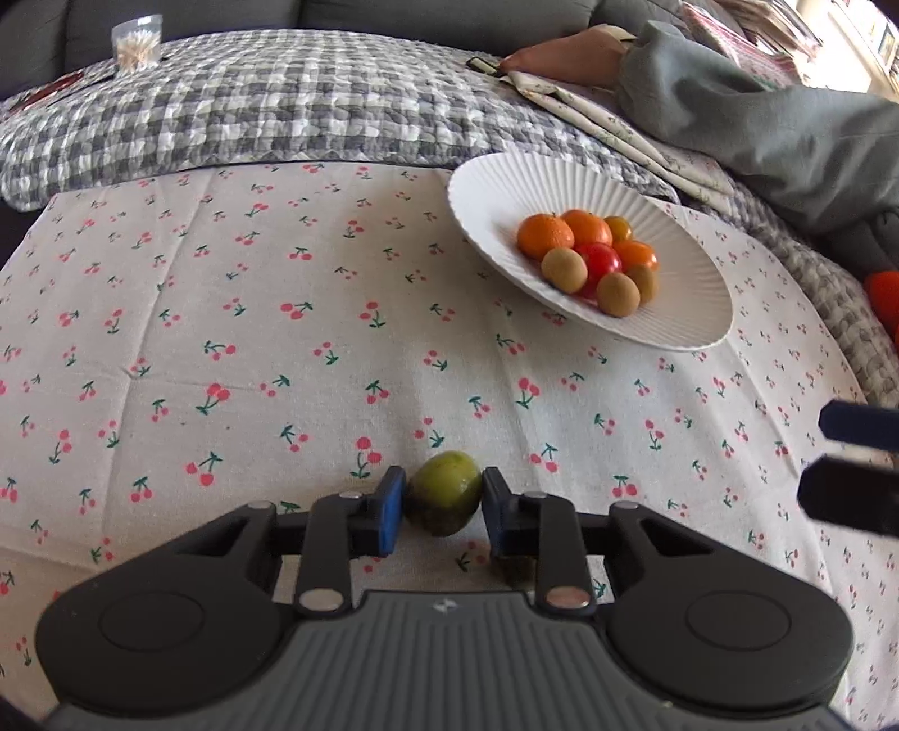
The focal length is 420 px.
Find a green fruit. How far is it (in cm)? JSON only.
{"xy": [444, 502], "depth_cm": 13.8}
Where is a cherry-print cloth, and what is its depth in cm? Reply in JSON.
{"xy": [281, 366], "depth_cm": 19.1}
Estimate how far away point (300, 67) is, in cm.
30.4
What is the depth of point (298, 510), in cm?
15.4
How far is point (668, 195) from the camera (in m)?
0.369
